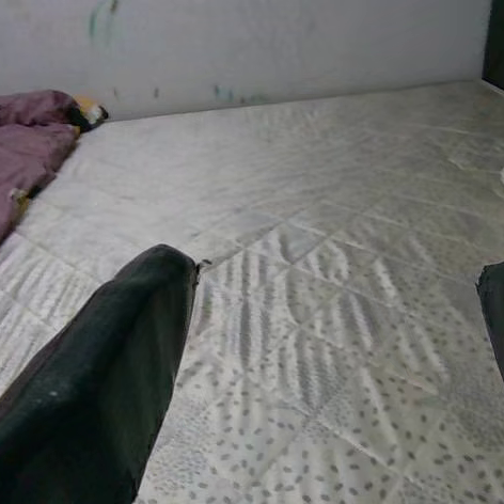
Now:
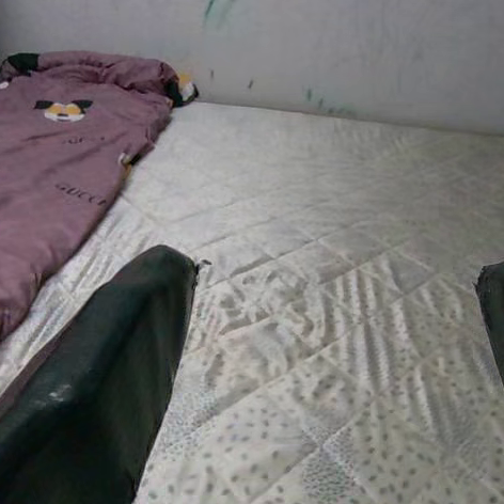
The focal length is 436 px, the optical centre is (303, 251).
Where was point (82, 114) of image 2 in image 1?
out of view
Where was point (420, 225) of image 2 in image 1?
[319, 193]
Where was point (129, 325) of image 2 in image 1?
on the gripper
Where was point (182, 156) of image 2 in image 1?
[83, 178]
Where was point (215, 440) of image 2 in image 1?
hidden
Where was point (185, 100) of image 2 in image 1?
[93, 124]
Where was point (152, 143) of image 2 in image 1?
[53, 173]
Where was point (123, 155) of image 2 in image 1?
[14, 190]
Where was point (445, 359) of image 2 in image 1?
[326, 319]
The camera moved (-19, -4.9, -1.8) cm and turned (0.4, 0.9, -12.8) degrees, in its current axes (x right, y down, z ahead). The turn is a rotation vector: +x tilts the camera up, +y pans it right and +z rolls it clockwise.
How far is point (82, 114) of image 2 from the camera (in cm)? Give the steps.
Same point in image 1: out of view, so can't triangulate
Depth ≈ 106.5 cm
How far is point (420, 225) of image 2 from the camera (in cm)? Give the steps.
Same point in image 1: (319, 193)
Lens distortion: small
Without the rotation = (319, 193) rotated by (-0.4, -0.9, 12.8) degrees = (324, 200)
Parallax in x = 324 − 420 = -96 px
Pixels from centre = 324 − 303 = 21 px
Depth = (focal length × move right − pixels from centre × move ahead) / parallax = (436 × (-19) − 21 × (-1.8)) / (-96) = (-8284 − (-37.8)) / (-96) = -8246.2 / (-96) = 85.9 cm
